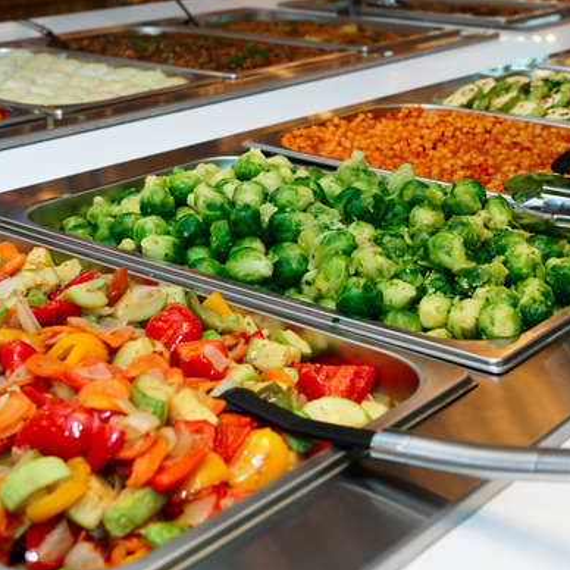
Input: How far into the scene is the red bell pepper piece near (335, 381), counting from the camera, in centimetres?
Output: 104.5 centimetres
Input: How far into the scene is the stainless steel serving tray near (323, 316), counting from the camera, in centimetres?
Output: 111.2 centimetres
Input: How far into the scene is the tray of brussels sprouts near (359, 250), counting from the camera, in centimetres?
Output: 118.9 centimetres
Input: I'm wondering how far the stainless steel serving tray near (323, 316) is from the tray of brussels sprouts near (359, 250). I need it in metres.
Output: 0.093 metres
